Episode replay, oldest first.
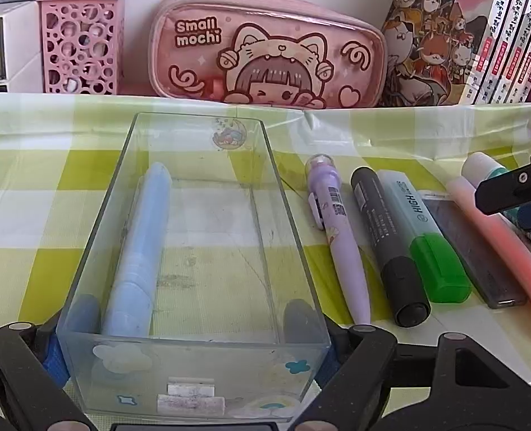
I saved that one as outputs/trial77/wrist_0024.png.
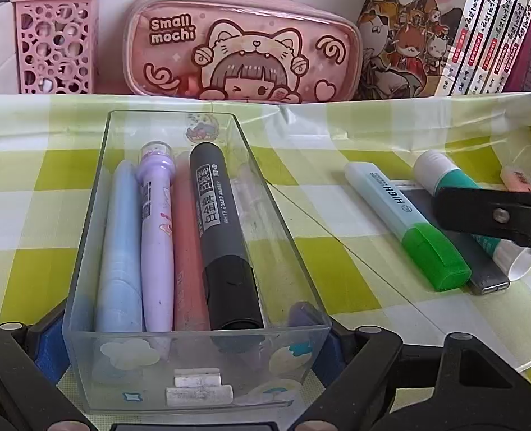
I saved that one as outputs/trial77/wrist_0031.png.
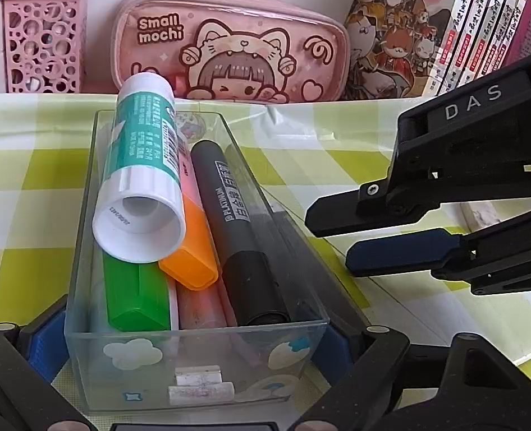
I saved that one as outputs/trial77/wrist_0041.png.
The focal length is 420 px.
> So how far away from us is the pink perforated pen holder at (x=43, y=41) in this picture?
It's roughly 307 mm from the lens.
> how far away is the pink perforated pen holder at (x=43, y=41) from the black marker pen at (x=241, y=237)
~284 mm
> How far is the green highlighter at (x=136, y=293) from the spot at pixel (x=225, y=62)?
Roughly 278 mm in a straight line.
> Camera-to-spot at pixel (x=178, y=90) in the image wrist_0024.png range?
Around 347 mm.
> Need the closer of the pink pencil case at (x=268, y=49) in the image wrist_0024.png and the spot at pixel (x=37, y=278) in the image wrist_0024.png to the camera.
I'd say the spot at pixel (x=37, y=278) in the image wrist_0024.png.
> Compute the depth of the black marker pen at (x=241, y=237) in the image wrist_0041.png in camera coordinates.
Estimated at 158 mm.
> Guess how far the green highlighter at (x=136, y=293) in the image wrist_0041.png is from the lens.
Roughly 116 mm from the viewpoint.
